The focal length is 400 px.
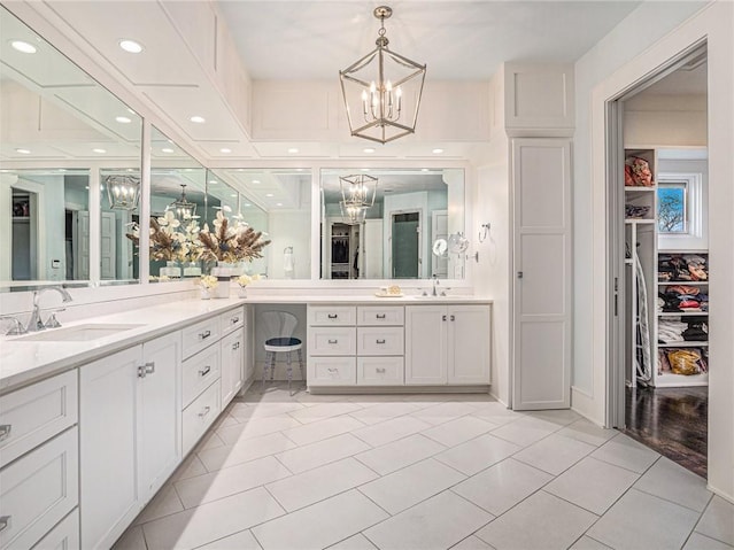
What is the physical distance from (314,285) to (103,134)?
226 cm

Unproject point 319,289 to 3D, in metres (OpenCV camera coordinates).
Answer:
(-0.48, 0.15, 4.10)

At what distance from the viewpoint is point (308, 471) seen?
2.19 m

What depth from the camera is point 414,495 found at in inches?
77.1

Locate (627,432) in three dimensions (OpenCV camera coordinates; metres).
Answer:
(1.77, 1.07, 2.71)

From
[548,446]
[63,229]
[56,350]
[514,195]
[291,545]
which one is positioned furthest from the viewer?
[514,195]

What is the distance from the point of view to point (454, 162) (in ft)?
13.4

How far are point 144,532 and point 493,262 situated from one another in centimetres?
301

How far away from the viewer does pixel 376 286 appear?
411 cm

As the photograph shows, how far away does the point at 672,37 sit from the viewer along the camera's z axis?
7.24 ft

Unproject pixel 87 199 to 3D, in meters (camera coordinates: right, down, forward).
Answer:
(-1.47, -0.40, 2.10)

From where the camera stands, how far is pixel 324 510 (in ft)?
6.02

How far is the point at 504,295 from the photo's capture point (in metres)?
3.24

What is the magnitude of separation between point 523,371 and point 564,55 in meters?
2.46

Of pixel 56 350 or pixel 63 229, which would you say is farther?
pixel 63 229

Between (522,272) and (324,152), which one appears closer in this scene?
(522,272)

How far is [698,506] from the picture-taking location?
6.07ft

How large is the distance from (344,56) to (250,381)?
298 cm

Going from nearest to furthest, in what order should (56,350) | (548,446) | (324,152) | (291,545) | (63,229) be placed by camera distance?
(56,350) → (291,545) → (63,229) → (548,446) → (324,152)

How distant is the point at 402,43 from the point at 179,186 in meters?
2.08

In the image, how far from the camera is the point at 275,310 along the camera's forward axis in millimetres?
4053

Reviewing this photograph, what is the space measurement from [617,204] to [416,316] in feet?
5.72

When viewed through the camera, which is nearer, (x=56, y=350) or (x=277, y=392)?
(x=56, y=350)
